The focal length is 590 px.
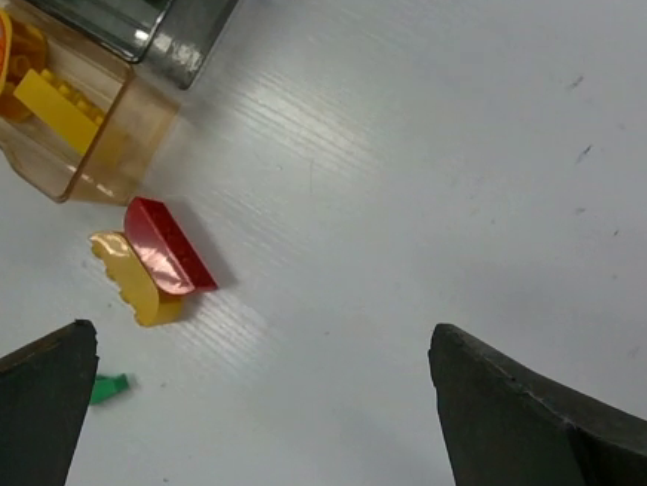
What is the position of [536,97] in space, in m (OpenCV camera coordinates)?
(0.110, -0.075, 0.313)

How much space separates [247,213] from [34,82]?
14.7 cm

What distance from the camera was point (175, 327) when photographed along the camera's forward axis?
34.7 centimetres

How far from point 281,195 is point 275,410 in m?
0.124

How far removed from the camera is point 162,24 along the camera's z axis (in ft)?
0.945

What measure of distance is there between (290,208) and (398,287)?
0.248 feet

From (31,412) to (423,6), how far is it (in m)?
0.294

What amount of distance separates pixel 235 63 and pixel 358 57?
73mm

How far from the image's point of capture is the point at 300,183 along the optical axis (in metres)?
0.336

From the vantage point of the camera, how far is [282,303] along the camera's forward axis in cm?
33.5

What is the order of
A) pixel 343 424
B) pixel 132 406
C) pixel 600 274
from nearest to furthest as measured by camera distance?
pixel 600 274
pixel 343 424
pixel 132 406

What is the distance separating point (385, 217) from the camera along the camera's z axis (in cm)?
32.6

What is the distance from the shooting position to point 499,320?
1.023ft

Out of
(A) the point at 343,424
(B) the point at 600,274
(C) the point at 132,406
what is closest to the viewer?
(B) the point at 600,274

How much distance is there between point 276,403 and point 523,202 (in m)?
0.174

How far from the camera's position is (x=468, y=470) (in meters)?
0.120

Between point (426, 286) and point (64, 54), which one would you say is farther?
point (64, 54)

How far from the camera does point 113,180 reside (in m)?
0.326

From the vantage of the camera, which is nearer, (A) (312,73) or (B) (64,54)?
(A) (312,73)

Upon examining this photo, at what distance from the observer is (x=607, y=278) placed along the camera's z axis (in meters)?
0.303

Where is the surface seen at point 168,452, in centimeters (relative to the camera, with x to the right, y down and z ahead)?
(-9.4, 12.7, 34.4)

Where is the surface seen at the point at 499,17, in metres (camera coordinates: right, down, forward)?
(0.093, -0.119, 0.319)

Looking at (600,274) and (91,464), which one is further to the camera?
(91,464)
